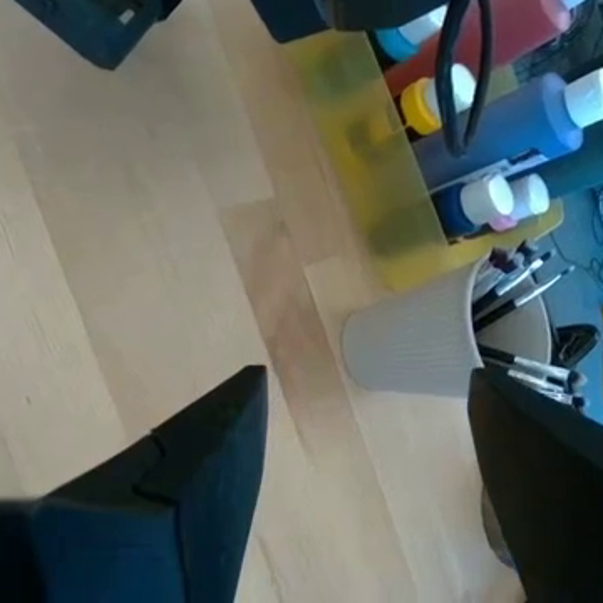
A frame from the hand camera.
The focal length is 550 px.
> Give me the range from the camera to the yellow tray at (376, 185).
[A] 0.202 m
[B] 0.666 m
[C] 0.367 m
[C]
